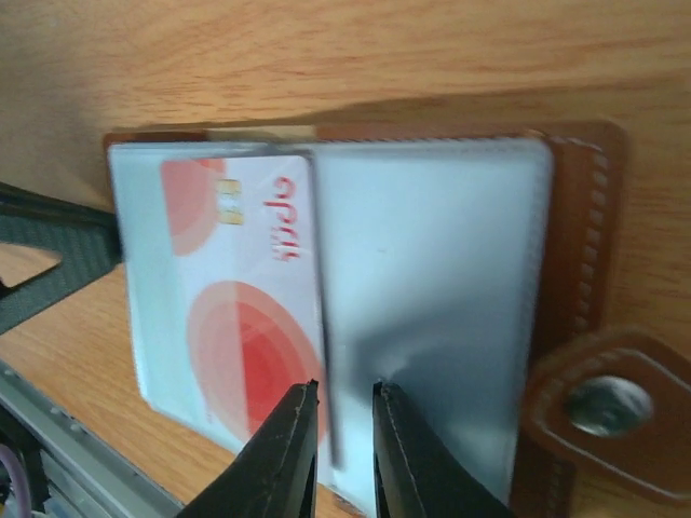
**Question:** depth from camera for the grey-blue sleeve at x=443, y=282
[centimeters] Number only.
**Answer:** 8.1

**Question:** 4.2 centimeters: is the point at x=613, y=182 farther than that from the camera? (yes/no)
**Answer:** yes

**Question:** In terms of depth, which comes first from the camera: the point at x=324, y=227 or the point at x=86, y=331?
**Answer:** point at x=324, y=227

**Question:** distance the point at x=86, y=331 and the grey-blue sleeve at x=443, y=282
[centimeters] Number only.
**Answer:** 19.4

**Question:** Estimate the distance from the camera to the point at x=232, y=372. [centimeters] Number only.
**Answer:** 12.1

**Question:** The point at x=302, y=334 is how far from the camera? [centimeters] Number only.
**Answer:** 10.2

